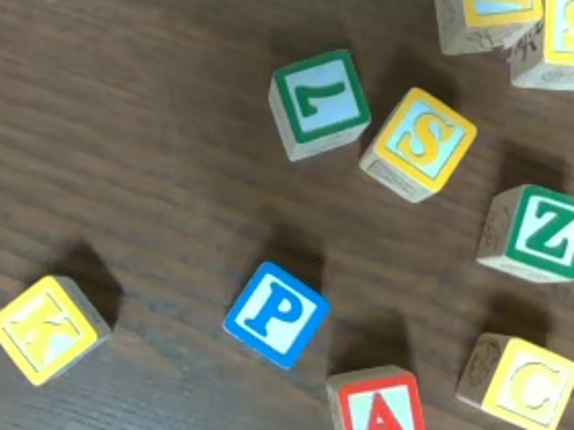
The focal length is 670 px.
Measured against the blue block near (x=281, y=310), the cube near (x=417, y=148) falls to the right in the image.
Looking at the image, the blue block near (x=281, y=310) is positioned relative to the cube near (x=417, y=148) in this vertical direction: down.
